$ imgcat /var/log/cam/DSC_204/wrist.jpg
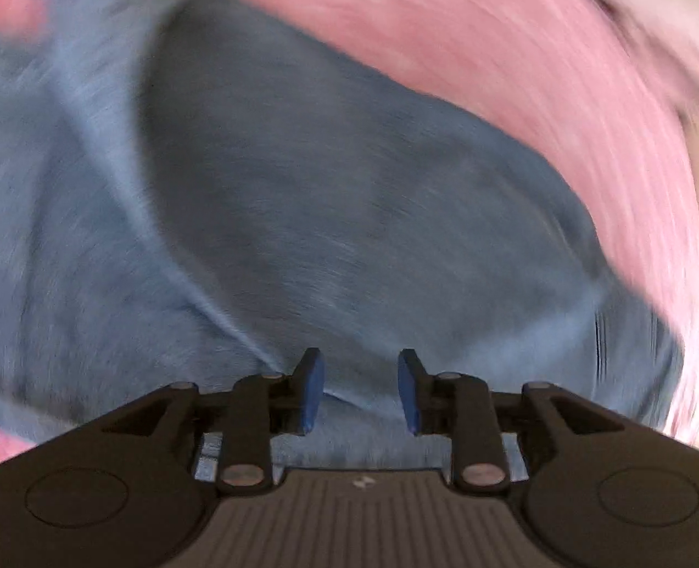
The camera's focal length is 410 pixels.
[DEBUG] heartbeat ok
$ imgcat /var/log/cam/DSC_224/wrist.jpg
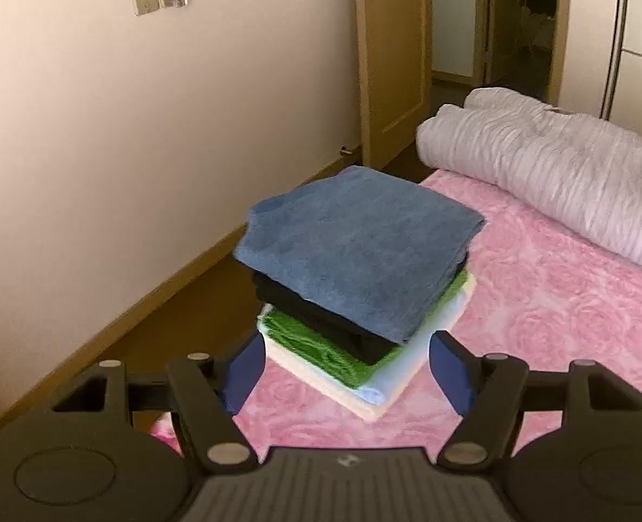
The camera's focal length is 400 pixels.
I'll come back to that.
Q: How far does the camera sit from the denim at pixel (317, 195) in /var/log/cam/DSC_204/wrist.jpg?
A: 20.7 cm
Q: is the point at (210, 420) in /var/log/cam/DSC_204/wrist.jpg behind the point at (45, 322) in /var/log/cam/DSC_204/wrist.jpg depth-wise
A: no
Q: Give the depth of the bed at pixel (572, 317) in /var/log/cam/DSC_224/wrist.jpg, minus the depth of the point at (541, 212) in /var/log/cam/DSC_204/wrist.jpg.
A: 34.7 cm
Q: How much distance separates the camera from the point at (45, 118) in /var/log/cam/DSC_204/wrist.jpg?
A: 13.9 cm
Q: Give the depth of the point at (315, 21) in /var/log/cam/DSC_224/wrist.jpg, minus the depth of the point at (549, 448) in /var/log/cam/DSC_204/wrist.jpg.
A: 146.5 cm
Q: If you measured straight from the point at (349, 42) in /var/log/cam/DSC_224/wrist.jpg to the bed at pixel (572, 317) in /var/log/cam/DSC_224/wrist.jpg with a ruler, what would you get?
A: 165.2 cm
